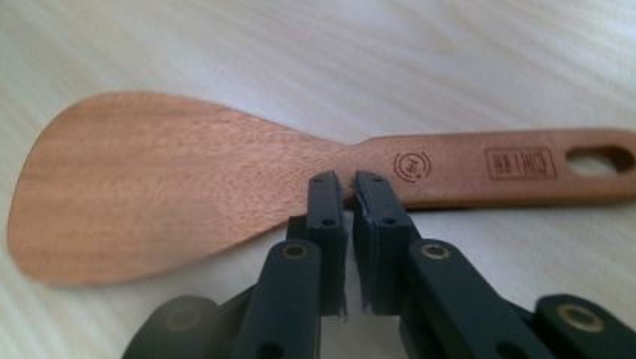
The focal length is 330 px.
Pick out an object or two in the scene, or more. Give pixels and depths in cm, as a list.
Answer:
- wooden spatula (224, 186): 9.7 cm

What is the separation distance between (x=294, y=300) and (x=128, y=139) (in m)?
0.082

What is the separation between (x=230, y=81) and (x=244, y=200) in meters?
0.067

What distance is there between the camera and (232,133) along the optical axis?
10.1 cm

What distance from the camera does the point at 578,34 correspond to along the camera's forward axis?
13.0 centimetres

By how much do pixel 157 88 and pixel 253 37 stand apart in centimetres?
4.8

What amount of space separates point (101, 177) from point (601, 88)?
174 mm

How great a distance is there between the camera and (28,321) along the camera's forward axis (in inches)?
4.69

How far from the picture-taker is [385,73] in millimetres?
133

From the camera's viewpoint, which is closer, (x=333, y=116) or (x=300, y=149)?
(x=300, y=149)

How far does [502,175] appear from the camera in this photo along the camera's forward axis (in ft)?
0.290

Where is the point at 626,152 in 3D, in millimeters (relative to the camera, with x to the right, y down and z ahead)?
(86, -7, 92)

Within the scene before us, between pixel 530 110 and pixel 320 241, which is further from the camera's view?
pixel 530 110

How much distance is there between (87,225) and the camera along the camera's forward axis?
3.79 inches

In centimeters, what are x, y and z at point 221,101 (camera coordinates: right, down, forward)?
(-4.0, -3.3, 13.7)

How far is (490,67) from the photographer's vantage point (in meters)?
0.129

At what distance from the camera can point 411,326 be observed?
2.65 inches

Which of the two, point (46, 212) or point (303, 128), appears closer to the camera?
point (46, 212)
